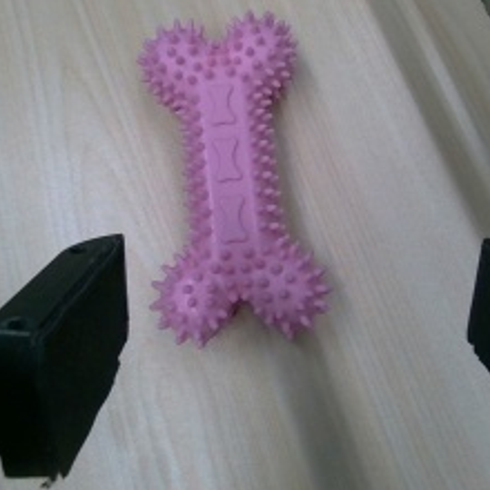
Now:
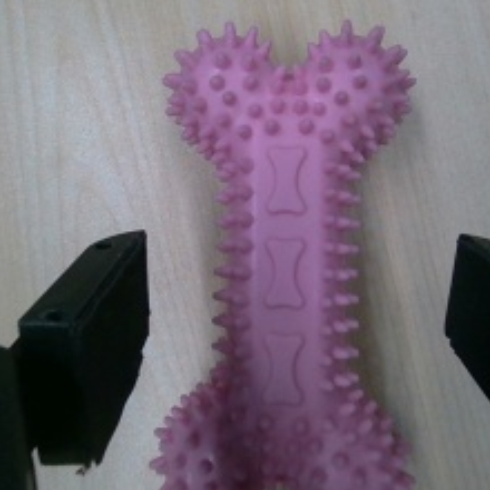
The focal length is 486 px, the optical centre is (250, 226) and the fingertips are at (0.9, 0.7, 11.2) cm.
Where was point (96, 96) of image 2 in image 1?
[90, 89]
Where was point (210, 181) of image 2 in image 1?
[175, 133]
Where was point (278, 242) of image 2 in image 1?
[219, 141]
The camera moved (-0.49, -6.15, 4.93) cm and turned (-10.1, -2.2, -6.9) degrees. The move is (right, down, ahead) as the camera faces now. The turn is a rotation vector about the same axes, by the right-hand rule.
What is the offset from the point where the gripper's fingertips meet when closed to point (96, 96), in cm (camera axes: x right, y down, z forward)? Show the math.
Match in image 1: (90, 89)
Lens distortion: small
Corrected for the turn = (90, 89) rotated by (10.1, 2.2, 6.9) degrees = (124, -26)
Shift in y = -26 - 96 = -122 px
Pixels from centre = -26 - 226 = -252 px
Depth = (focal length · move down - pixels from centre · move ahead) / shift = (486 · (-6.15) - (-252) · 4.93) / (-122) = (-2988.9 - (-1242.36)) / (-122) = -1746.54 / (-122) = 14.3 cm
Right of the camera = (x - centre x) · depth / focal length = (96 - 250) · 14.3 / 486 = -4.5 cm
Down from the camera = (y - centre y) · depth / focal length = (96 - 226) · 14.3 / 486 = -3.8 cm
Offset = (right, down, depth) - fingertips = (-4.5, -3.8, 14.3) - (0.9, 0.7, 11.2) = (-5.4, -4.5, 3.1) cm
Between the fingers? no
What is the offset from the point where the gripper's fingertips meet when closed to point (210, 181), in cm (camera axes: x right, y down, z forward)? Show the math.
Match in image 1: (175, 133)
Lens distortion: small
Corrected for the turn = (175, 133) rotated by (10.1, 2.2, 6.9) degrees = (208, 33)
Shift in y = 33 - 181 = -148 px
Pixels from centre = 33 - 226 = -193 px
Depth = (focal length · move down - pixels from centre · move ahead) / shift = (486 · (-6.15) - (-193) · 4.93) / (-148) = (-2988.9 - (-951.49)) / (-148) = -2037.41 / (-148) = 13.8 cm
Right of the camera = (x - centre x) · depth / focal length = (210 - 250) · 13.8 / 486 = -1.1 cm
Down from the camera = (y - centre y) · depth / focal length = (181 - 226) · 13.8 / 486 = -1.3 cm
Offset = (right, down, depth) - fingertips = (-1.1, -1.3, 13.8) - (0.9, 0.7, 11.2) = (-2.0, -2.0, 2.6) cm
Between the fingers? no
